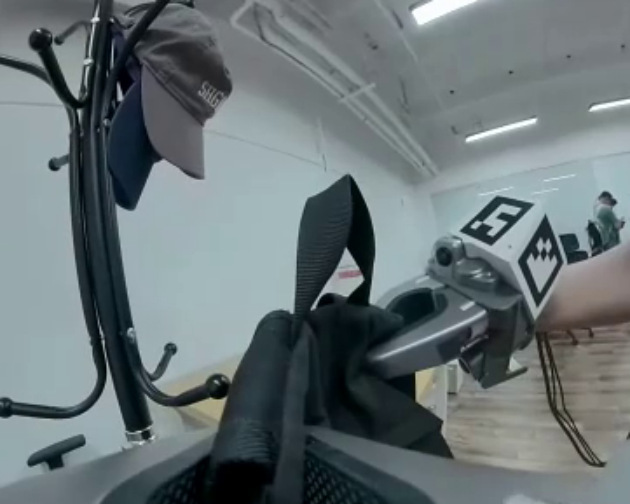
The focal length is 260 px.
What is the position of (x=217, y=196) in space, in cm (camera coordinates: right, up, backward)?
(-55.5, 34.1, -147.3)

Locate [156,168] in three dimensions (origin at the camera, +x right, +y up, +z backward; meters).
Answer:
(-0.778, 0.459, -1.180)

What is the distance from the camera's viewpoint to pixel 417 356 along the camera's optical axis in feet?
0.606

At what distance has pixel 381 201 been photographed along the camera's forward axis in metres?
3.815

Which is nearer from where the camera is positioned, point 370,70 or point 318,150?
point 318,150

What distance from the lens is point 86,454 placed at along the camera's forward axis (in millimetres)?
579

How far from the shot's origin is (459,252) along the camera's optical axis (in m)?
0.226

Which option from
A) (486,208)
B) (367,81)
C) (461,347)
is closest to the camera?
(461,347)

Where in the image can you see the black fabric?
[287,421]

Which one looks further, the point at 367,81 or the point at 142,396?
the point at 367,81

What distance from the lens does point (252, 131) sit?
1862 millimetres

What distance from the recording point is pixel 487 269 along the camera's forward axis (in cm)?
20.2

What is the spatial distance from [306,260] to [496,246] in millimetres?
153

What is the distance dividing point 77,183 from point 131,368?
0.211 meters

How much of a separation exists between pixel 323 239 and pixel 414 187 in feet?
19.939

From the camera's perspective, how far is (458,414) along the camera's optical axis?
168.7 cm

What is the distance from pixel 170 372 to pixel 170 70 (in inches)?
46.22

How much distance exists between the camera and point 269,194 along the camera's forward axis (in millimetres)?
1866
